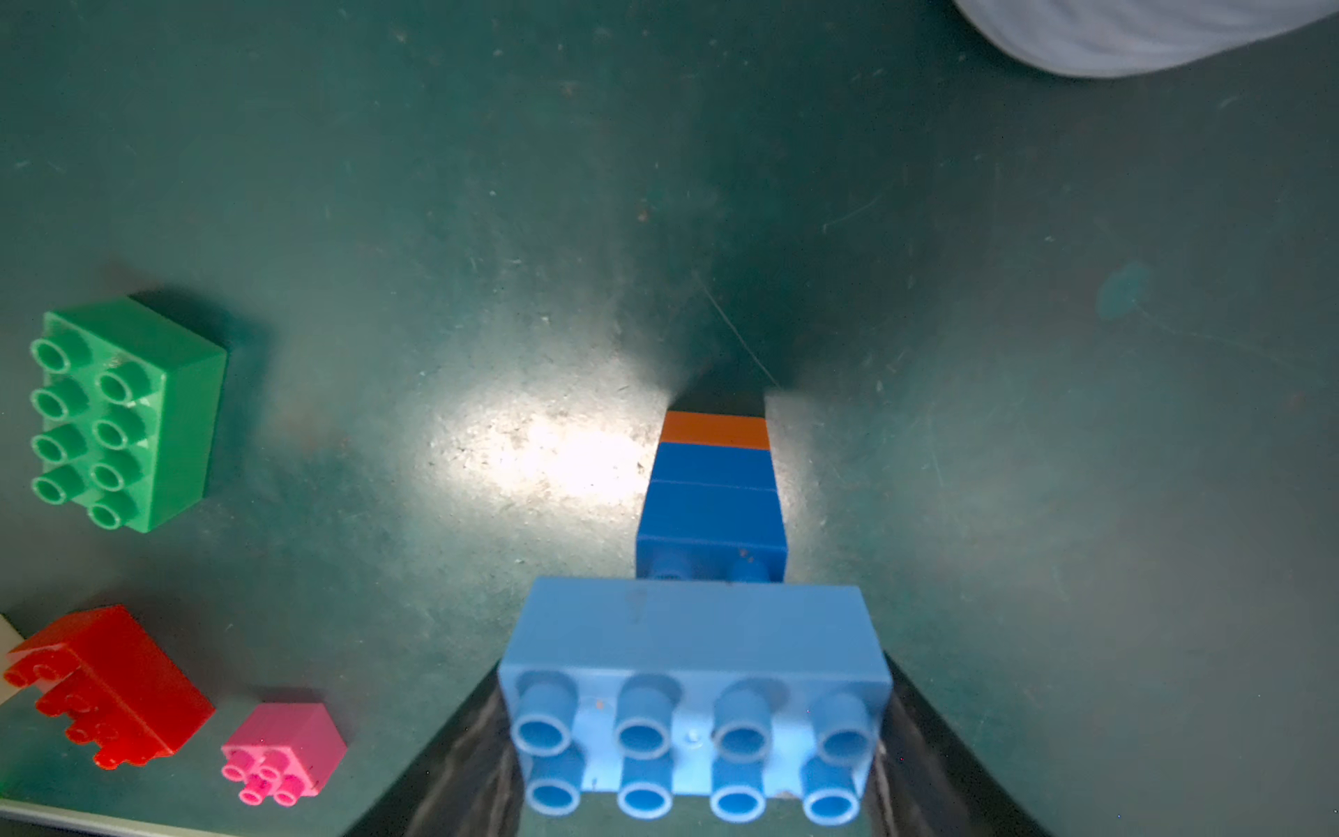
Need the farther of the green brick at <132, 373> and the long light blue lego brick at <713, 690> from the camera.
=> The green brick
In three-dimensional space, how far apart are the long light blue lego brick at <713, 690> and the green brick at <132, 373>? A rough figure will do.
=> 19 centimetres
